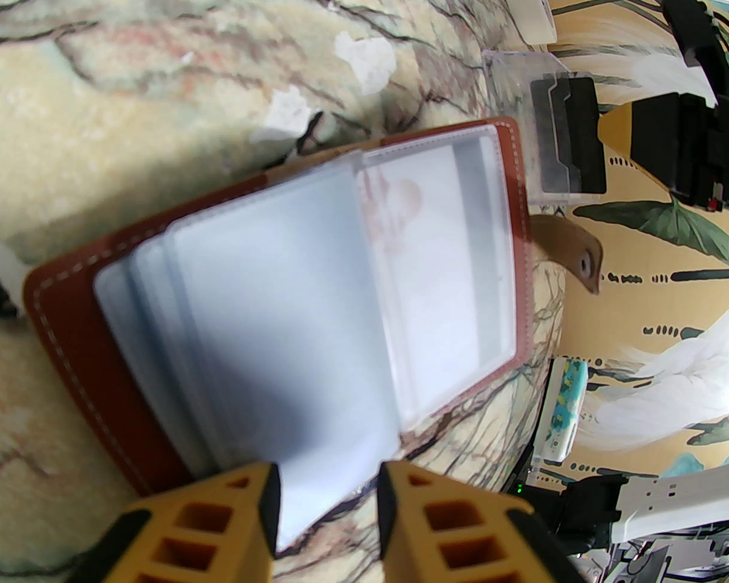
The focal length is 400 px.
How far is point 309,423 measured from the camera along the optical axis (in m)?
0.092

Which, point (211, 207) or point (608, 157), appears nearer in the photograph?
point (211, 207)

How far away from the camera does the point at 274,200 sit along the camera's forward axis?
0.075 meters

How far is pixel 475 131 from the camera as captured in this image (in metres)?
0.119

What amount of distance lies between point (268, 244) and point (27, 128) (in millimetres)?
54

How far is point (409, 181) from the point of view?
0.351 ft

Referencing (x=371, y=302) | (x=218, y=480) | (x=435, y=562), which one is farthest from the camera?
(x=371, y=302)

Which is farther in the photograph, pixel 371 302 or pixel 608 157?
pixel 608 157

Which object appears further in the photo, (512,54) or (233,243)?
(512,54)

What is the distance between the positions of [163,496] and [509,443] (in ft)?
1.176

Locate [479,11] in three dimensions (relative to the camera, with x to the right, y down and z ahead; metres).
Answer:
(0.088, -0.197, 0.220)

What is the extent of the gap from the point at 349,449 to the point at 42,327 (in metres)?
0.083

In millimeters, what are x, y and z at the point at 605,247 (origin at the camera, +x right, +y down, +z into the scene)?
(401, -68, 560)

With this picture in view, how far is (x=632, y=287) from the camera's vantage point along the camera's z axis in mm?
541

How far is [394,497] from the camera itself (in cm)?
7.4

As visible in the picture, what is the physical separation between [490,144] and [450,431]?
15.2 centimetres

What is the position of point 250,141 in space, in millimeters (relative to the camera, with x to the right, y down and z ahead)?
(-27, -36, 87)

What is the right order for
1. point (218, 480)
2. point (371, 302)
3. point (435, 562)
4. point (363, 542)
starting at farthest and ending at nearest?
1. point (363, 542)
2. point (371, 302)
3. point (218, 480)
4. point (435, 562)

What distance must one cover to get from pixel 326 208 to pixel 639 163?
0.667ft

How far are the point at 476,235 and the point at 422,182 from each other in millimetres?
30

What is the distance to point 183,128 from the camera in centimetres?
7.2

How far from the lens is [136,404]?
6.4 centimetres

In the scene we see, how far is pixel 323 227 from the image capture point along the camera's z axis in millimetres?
85
